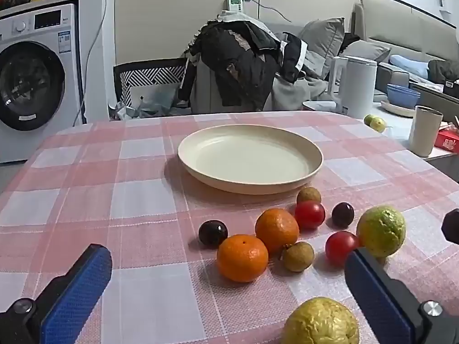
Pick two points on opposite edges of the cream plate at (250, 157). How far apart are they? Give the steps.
Actual span ~ 23.4 cm
Edges: (178, 155), (322, 164)
Span in the image = sqrt((322 - 178)**2 + (164 - 155)**2) = 144 px
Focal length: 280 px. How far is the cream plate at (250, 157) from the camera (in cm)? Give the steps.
Distance = focal length * actual span / span in the image = 280 * 23.4 / 144 = 45.5 cm
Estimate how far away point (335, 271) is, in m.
0.26
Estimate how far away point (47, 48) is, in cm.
133.1
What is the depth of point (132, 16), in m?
1.82
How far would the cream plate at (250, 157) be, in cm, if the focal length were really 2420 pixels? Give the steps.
Distance = focal length * actual span / span in the image = 2420 * 23.4 / 144 = 393.2 cm
